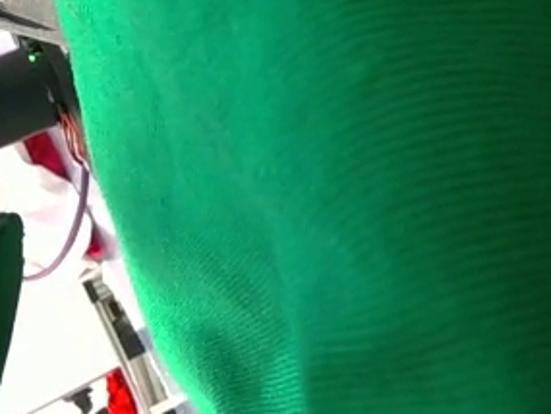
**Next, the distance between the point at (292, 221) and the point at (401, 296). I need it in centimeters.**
About 1.2 centimeters

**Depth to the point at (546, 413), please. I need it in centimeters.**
About 5.9 centimeters

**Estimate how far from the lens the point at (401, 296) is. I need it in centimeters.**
About 6.1 centimeters

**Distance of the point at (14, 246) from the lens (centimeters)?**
About 14.0 centimeters

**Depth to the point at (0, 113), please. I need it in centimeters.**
About 51.0 centimeters

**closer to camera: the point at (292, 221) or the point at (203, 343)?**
The point at (292, 221)

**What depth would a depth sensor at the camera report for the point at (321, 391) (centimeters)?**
About 6.7 centimeters

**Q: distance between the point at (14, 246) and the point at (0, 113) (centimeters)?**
About 40.2 centimeters

